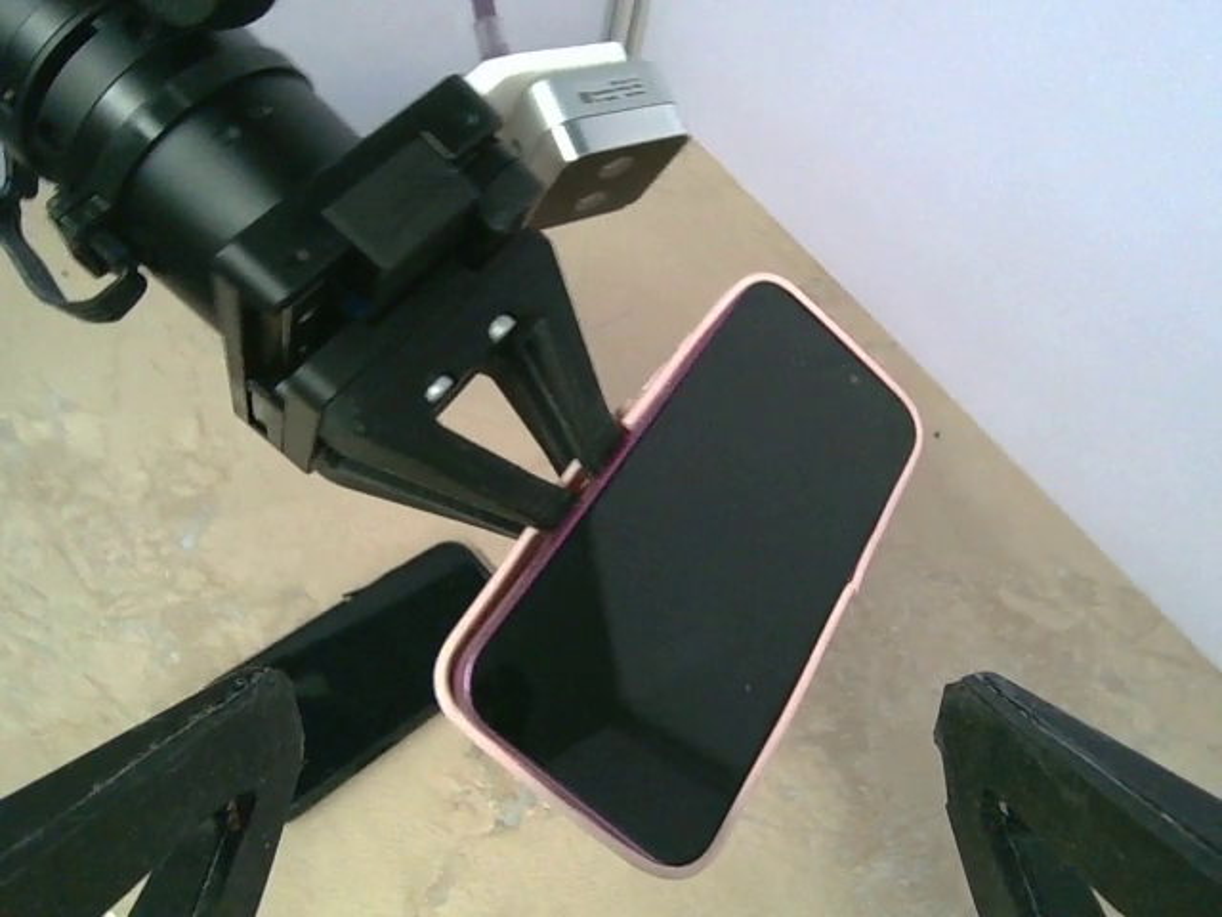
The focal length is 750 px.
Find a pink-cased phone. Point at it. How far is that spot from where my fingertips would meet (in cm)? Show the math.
Where the fingertips would meet: pixel (616, 714), depth ≈ 9.6 cm
Pink-cased phone: pixel (537, 545), depth ≈ 18.1 cm
Ahead = object depth - fingertip depth = 18.1 - 9.6 = 8.5 cm
Right of the fingertips ≈ -1.9 cm
Down from the fingertips ≈ -1.1 cm
Straight-line distance = √(ahead² + right² + down²) = √(8.5² + (-1.9)² + (-1.1)²) = 8.8 cm
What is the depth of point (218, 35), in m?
0.158
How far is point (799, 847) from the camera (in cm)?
36.4
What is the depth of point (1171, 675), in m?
0.464
